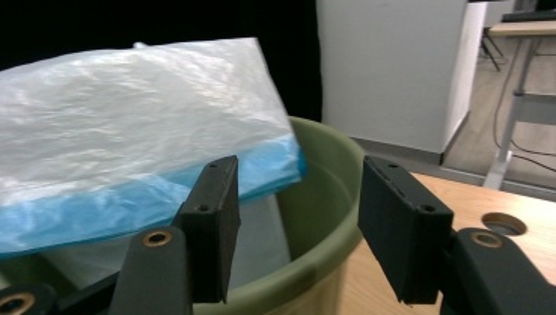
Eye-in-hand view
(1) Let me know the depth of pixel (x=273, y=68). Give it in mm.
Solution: Somewhere near 1663mm.
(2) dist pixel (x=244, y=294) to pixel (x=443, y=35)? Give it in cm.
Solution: Estimated: 179cm.
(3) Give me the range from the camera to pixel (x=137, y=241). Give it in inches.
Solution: Pixel (x=137, y=241) sits about 3in away.
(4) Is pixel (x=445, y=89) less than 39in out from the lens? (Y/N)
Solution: N.
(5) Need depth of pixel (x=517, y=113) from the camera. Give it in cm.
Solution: The camera is 160cm from pixel (x=517, y=113).
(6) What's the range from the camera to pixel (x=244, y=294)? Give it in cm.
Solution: 13cm.
